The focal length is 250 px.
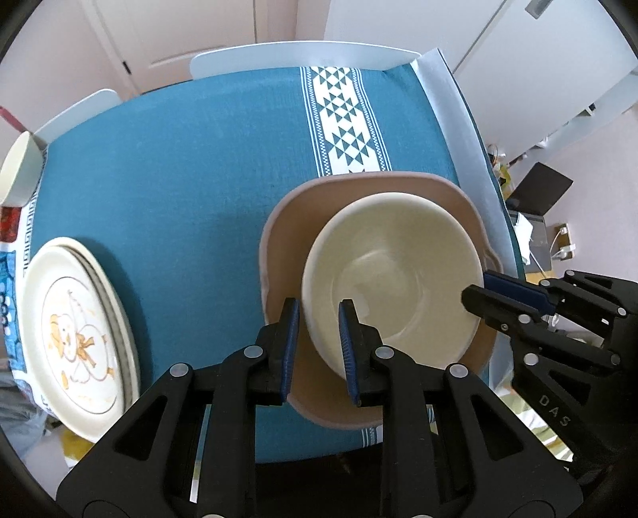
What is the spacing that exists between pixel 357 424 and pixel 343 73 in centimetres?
30.8

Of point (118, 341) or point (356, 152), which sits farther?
point (356, 152)

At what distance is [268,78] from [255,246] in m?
0.177

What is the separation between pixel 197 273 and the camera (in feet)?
0.555

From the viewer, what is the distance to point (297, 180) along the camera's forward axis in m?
0.193

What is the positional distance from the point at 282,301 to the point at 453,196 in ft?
0.410

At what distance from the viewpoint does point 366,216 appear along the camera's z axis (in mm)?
131

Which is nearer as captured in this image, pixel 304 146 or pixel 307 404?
pixel 307 404

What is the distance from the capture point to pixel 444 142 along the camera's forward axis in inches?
8.33

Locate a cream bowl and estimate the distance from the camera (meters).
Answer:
[390,279], 0.158 meters

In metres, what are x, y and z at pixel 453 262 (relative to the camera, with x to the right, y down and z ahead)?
(0.083, 0.009, 0.136)

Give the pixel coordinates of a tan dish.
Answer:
(285,223)

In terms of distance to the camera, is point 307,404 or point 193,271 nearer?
point 307,404

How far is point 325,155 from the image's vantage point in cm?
20.2

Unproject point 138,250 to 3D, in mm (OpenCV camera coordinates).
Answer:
(-150, 2, 164)

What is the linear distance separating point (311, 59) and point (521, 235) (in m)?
0.729

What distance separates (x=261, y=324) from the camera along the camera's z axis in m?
0.170

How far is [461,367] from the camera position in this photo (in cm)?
6.5

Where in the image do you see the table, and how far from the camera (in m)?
(179, 167), 0.181 m

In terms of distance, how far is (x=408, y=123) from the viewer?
0.719 ft
